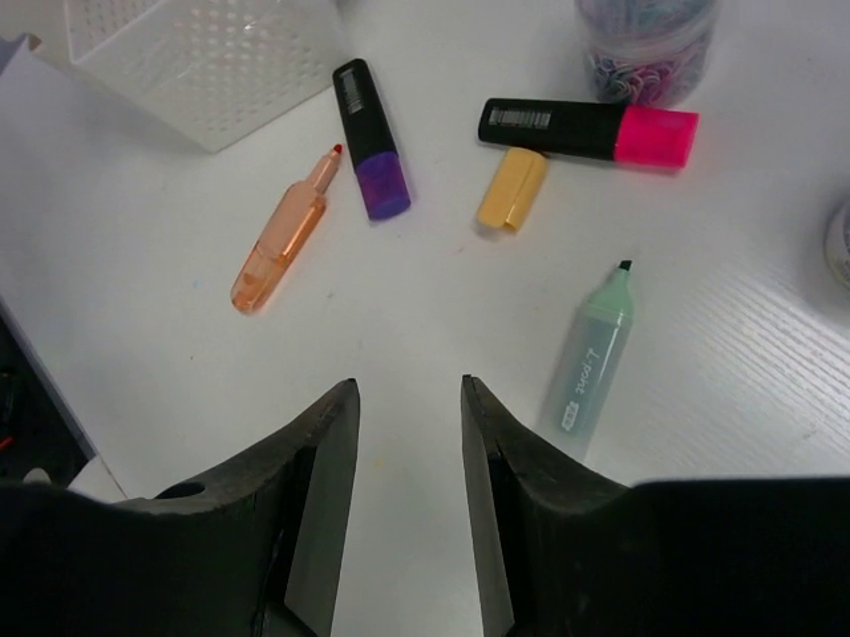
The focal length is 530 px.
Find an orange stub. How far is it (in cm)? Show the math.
Location: (510, 187)
Endpoints: (494, 228), (532, 151)
Size in the image = sqrt((532 - 494)^2 + (228 - 151)^2) = 86 px
Actual size: about 4.3 cm
Depth = focal length * actual size / size in the image = 530 * 4.3 / 86 = 26.5 cm
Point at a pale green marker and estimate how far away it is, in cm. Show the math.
Location: (591, 357)
Endpoints: (563, 345), (616, 365)
Size in the image = sqrt((616 - 563)^2 + (365 - 345)^2) = 57 px
Actual size: about 2.7 cm
Depth = focal length * actual size / size in the image = 530 * 2.7 / 57 = 25.1 cm
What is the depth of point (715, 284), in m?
0.232
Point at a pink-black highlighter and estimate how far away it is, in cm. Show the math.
Location: (591, 132)
Endpoints: (481, 118), (692, 143)
Size in the image = sqrt((692 - 481)^2 + (143 - 118)^2) = 212 px
Actual size: about 10.4 cm
Depth = focal length * actual size / size in the image = 530 * 10.4 / 212 = 26.0 cm
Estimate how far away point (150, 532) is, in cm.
4.4
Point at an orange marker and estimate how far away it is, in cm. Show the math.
Location: (282, 236)
Endpoints: (239, 311), (339, 145)
Size in the image = sqrt((339 - 239)^2 + (311 - 145)^2) = 194 px
Actual size: about 11.6 cm
Depth = focal length * actual size / size in the image = 530 * 11.6 / 194 = 31.7 cm
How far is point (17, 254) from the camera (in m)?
0.422
